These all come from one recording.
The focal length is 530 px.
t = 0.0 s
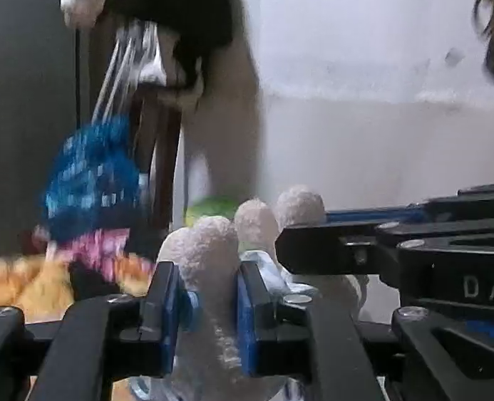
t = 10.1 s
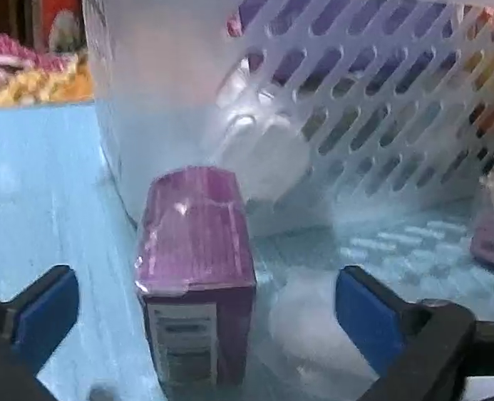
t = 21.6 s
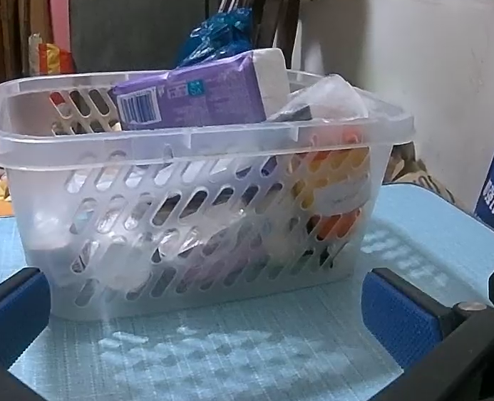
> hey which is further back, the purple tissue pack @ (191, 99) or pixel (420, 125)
pixel (420, 125)
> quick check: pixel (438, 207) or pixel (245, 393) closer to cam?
pixel (245, 393)
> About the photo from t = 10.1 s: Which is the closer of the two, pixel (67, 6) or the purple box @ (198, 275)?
purple box @ (198, 275)
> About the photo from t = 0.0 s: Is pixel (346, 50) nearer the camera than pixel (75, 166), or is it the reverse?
pixel (346, 50)
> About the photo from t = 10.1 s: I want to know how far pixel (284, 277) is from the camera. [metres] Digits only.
0.21
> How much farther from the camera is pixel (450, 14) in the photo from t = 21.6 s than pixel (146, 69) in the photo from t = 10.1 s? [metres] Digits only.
0.86
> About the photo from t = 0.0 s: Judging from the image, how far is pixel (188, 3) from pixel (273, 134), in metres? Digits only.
0.39
